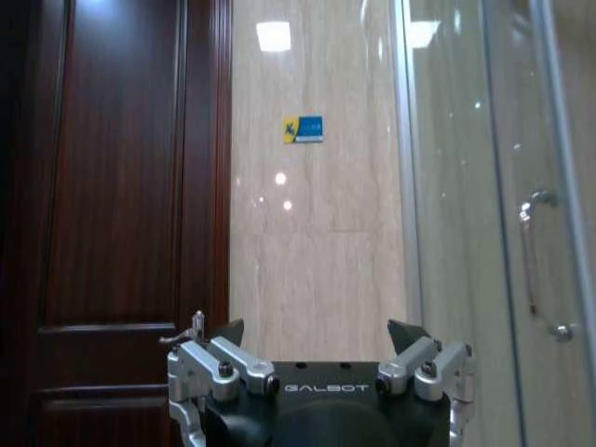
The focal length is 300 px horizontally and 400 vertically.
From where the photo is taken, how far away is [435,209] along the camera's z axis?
0.74 m

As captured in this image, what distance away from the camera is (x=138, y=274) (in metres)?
0.92

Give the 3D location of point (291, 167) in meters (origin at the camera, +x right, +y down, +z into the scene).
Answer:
(-0.030, -0.131, 0.872)

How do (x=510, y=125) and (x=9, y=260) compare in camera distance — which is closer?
(x=510, y=125)

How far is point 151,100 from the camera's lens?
99.9cm

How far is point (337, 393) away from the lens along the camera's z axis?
12.2 centimetres

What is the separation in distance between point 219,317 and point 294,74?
570 millimetres

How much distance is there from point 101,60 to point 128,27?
12.3 cm

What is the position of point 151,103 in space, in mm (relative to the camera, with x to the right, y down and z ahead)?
(-497, -308, 997)

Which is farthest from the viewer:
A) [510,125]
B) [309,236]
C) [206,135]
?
[206,135]

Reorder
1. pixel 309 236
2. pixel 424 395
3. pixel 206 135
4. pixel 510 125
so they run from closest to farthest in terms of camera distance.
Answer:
pixel 424 395 → pixel 510 125 → pixel 309 236 → pixel 206 135

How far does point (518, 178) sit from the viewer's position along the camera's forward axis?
44.3 centimetres

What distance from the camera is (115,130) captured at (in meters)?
0.99

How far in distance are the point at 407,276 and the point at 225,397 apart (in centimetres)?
76.2

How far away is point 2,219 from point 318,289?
977 mm

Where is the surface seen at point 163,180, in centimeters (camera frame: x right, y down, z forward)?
(-44.2, -11.4, 96.6)

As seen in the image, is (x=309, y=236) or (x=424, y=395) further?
(x=309, y=236)

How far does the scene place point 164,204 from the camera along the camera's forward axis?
3.134 feet

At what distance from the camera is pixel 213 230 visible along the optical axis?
2.733 ft

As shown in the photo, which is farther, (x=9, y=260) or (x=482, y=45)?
(x=9, y=260)

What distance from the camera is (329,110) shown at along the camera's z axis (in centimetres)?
89.5

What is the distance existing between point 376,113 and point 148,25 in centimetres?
80.4

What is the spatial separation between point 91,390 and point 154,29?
886 millimetres
